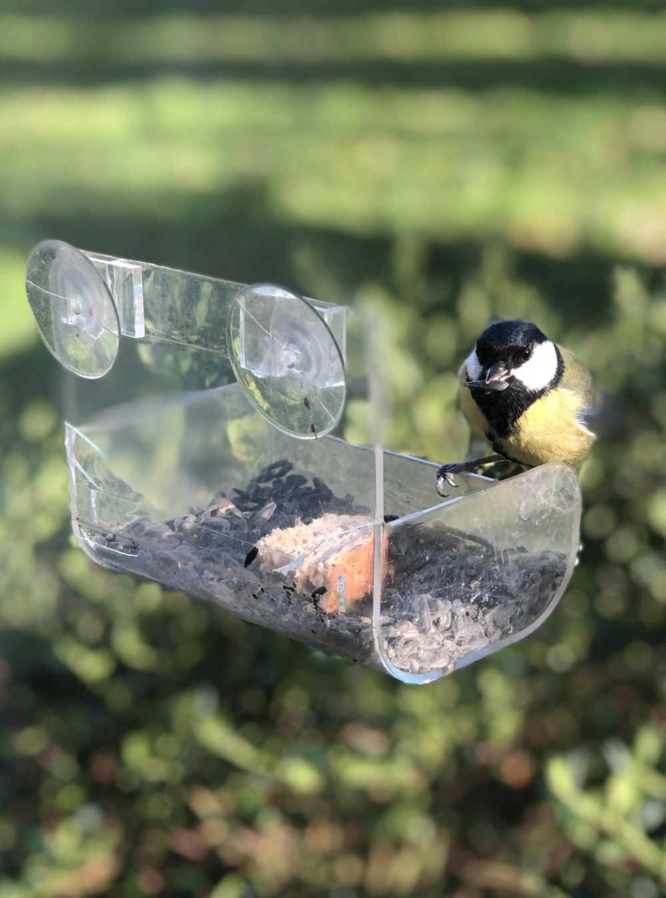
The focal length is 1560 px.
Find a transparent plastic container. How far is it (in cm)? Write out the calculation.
Position in the image: (282, 469)
Edge pixels: (30, 304), (533, 627)
Size in pixels = sqrt((533 - 30)^2 + (627 - 304)^2) = 598 px
True size ≈ 16.8 cm
Distance = focal length * true size / size in pixels = 1560 * 16.8 / 598 = 43.8 cm
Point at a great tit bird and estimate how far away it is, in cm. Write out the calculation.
Position in the image: (524, 400)
Edge pixels: (511, 320), (533, 464)
Size in pixels = sqrt((533 - 511)^2 + (464 - 320)^2) = 146 px
True size ≈ 4.6 cm
Distance = focal length * true size / size in pixels = 1560 * 4.6 / 146 = 49.2 cm
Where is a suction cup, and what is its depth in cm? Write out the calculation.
Position in the image: (286, 361)
Edge pixels: (248, 288), (324, 433)
Size in pixels = sqrt((324 - 248)^2 + (433 - 288)^2) = 164 px
True size ≈ 4.2 cm
Distance = focal length * true size / size in pixels = 1560 * 4.2 / 164 = 40.0 cm
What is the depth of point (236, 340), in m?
0.412
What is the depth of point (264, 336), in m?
0.407
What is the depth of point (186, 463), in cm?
49.4
